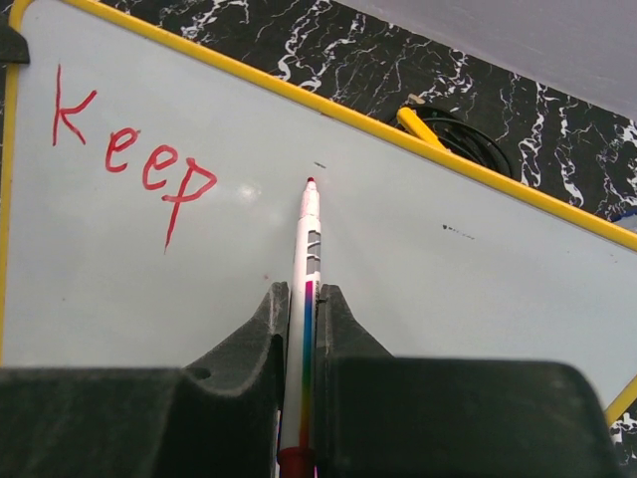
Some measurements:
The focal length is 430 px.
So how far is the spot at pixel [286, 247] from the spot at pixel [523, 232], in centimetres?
Straight line: 11.2 centimetres.
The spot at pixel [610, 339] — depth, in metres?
Depth: 0.188 metres.
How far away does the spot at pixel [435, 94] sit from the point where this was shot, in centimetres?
The depth is 56.4 centimetres.
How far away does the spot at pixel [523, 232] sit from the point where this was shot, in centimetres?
18.6 centimetres.
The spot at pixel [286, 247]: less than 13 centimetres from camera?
no
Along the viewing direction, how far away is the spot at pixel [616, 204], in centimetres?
Close to 50.3 centimetres.
